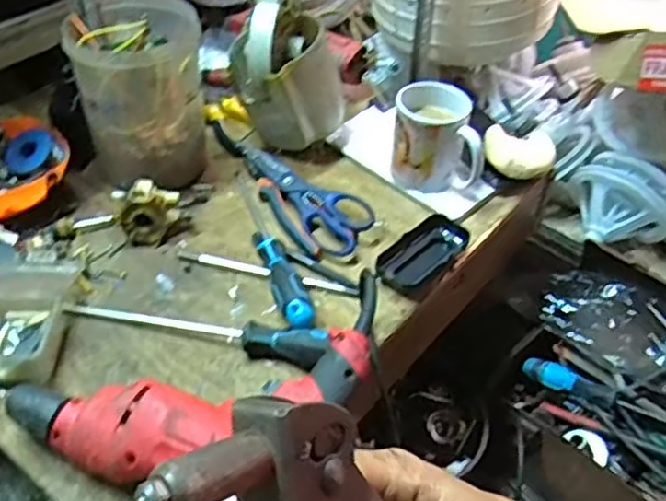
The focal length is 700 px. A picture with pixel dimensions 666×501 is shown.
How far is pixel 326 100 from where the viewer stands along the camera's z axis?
839mm

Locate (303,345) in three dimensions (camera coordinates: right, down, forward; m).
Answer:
(-0.027, 0.085, 0.624)

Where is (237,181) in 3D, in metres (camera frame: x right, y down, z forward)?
(-0.112, -0.081, 0.818)

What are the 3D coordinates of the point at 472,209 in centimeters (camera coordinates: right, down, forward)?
(16.0, -4.7, 79.7)

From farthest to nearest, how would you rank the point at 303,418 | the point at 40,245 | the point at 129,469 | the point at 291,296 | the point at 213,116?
the point at 213,116 > the point at 40,245 > the point at 291,296 > the point at 129,469 > the point at 303,418

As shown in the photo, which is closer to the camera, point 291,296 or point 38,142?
point 291,296

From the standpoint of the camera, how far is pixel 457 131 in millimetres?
754

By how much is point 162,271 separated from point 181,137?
0.155m

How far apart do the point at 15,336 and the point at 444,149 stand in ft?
1.558

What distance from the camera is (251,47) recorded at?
73.6 cm

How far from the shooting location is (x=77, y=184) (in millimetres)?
808

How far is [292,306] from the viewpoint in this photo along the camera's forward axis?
0.641m

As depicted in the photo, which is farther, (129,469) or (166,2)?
(166,2)

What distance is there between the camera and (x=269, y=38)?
0.722 m

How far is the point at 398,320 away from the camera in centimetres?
68.0

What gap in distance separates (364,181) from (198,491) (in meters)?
0.650

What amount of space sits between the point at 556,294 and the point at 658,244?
0.628 ft

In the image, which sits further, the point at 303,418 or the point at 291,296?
the point at 291,296

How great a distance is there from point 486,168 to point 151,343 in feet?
1.387

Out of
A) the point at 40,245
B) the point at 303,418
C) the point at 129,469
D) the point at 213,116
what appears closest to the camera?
the point at 303,418

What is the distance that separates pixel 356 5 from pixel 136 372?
0.890 meters

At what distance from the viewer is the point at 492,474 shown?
2.995 feet

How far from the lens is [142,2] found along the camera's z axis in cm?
76.6
